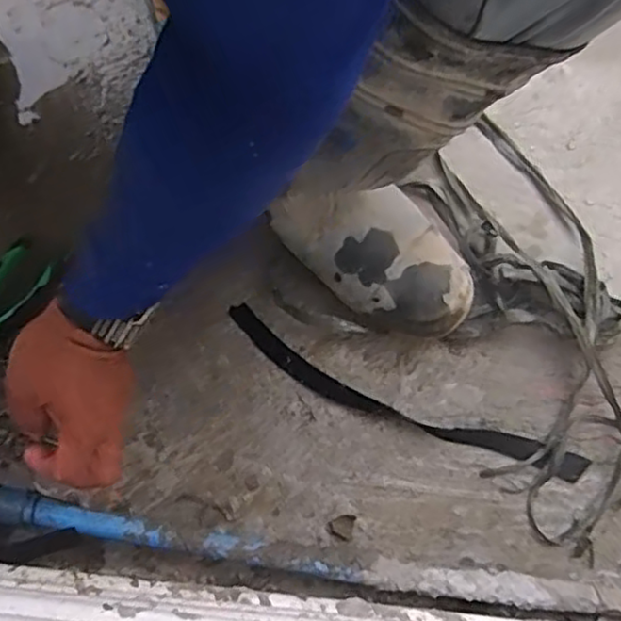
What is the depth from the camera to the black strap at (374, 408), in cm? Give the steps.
Edge pixels: (230, 316), (582, 476)
Real size parallel to the image plane ≈ 36.0 cm
Size in the image = √((582 - 230)² + (476 - 316)²) = 387 px
Focal length ≈ 670 px
Depth = focal length · real size / size in the image = 670 · 36.0 / 387 = 62.3 cm
